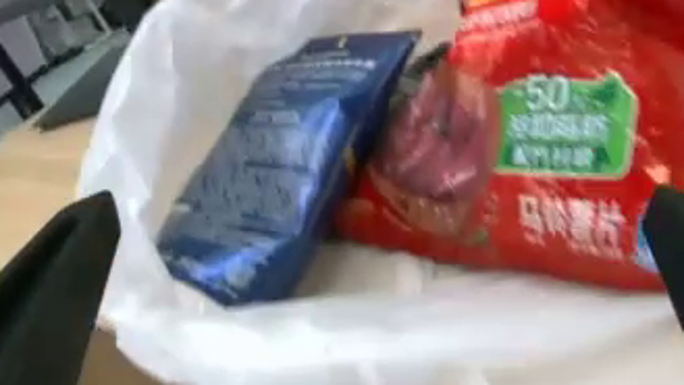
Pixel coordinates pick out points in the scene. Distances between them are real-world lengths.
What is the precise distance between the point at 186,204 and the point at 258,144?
0.046 m

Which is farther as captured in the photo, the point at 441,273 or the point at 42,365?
the point at 441,273

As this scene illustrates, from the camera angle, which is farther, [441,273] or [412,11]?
[412,11]

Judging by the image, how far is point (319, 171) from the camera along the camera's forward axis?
29.7 centimetres

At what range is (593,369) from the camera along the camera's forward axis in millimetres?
187

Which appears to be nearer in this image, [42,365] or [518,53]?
[42,365]

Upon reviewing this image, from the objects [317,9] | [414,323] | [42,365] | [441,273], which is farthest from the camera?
[317,9]

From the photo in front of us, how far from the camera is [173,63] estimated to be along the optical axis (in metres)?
0.317

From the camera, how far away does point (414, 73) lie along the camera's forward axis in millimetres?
332

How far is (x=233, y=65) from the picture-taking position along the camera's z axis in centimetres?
34.3

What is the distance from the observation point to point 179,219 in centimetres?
32.3

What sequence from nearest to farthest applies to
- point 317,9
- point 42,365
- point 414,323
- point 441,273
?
point 42,365, point 414,323, point 441,273, point 317,9

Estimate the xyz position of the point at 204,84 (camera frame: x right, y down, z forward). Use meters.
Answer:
(-0.066, -0.051, 0.334)

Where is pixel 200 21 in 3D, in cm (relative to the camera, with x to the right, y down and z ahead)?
(-6.5, -7.9, 32.4)

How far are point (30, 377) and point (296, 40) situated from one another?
0.971ft

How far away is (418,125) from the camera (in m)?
0.305

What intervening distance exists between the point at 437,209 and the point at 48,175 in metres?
0.439

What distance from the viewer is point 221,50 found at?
0.336 metres

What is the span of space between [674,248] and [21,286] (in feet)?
0.340

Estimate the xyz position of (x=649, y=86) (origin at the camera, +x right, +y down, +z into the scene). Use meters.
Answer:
(0.103, -0.035, 0.232)

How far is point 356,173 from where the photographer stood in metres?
0.314

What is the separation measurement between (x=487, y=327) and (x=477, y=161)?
0.077m

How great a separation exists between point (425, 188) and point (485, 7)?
0.075 meters
